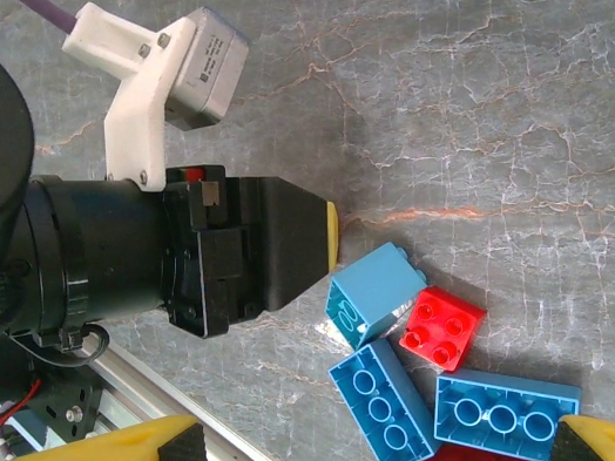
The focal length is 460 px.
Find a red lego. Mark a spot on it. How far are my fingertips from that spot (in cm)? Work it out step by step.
Where the fingertips would meet: pixel (377, 436), depth ≈ 9.3 cm
Red lego: pixel (443, 325), depth ≈ 22.0 cm
Ahead = object depth - fingertip depth = 22.0 - 9.3 = 12.7 cm
Right of the fingertips ≈ 3.2 cm
Down from the fingertips ≈ -0.6 cm
Straight-line distance = √(ahead² + right² + down²) = √(12.7² + 3.2² + (-0.6)²) = 13.1 cm
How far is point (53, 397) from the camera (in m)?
0.39
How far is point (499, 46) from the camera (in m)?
0.23
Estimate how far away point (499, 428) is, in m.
0.21
